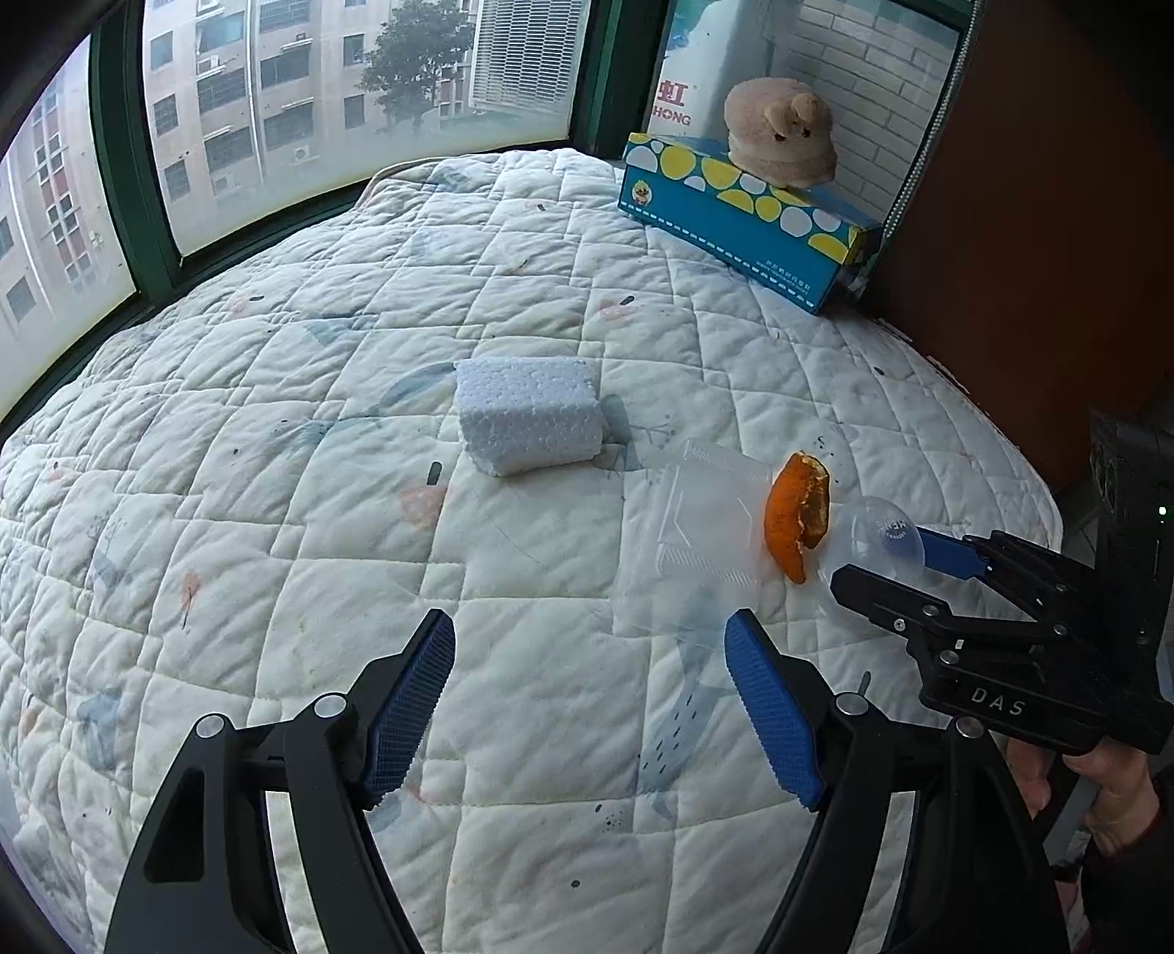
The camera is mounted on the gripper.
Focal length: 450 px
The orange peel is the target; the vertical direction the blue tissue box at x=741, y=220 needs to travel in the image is down.
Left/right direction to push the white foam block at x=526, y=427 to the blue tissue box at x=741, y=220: right.
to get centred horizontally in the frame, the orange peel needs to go left.
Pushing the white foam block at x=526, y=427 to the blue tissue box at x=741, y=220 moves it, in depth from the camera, farther
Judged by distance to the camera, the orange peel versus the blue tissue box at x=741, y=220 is closer.
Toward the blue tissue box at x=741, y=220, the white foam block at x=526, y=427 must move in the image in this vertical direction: up.
